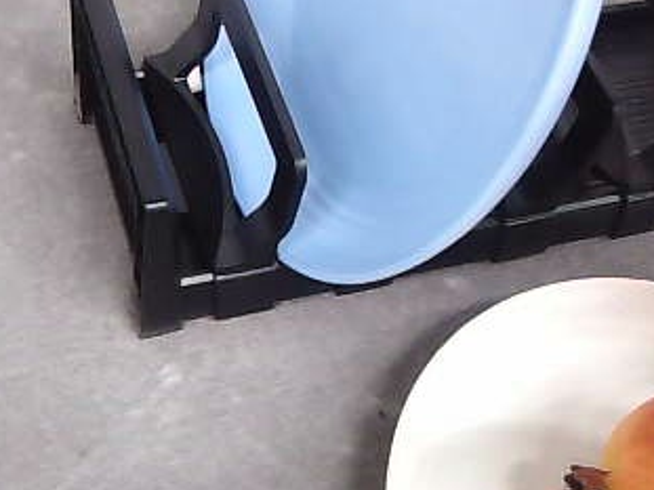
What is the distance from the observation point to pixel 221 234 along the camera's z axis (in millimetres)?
356

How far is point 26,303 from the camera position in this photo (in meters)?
0.355

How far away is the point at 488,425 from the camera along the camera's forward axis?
356 millimetres

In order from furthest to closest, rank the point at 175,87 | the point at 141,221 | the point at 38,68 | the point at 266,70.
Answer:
the point at 38,68 > the point at 175,87 > the point at 266,70 > the point at 141,221

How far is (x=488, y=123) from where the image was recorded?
0.296m

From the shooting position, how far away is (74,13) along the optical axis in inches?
14.56

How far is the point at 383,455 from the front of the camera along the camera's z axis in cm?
34.7

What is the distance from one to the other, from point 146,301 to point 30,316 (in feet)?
0.158

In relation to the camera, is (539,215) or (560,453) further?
(539,215)

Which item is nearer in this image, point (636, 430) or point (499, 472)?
point (636, 430)

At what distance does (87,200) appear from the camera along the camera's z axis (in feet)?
1.271

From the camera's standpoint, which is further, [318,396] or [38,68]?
[38,68]

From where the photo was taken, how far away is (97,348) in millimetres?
350

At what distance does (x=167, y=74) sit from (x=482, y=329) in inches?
6.42

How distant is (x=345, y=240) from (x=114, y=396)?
0.332ft

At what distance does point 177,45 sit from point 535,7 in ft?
0.544

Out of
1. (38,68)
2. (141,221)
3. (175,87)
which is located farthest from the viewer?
(38,68)

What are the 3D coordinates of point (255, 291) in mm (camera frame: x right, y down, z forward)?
(-27, 18, 362)

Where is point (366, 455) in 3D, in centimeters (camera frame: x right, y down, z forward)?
(1.5, 7.7, 34.6)

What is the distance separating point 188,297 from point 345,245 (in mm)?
63

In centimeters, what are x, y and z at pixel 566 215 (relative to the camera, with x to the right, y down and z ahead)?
(9.8, -1.2, 39.9)

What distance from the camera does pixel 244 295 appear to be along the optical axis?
361 millimetres

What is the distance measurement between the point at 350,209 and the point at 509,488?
0.117 metres
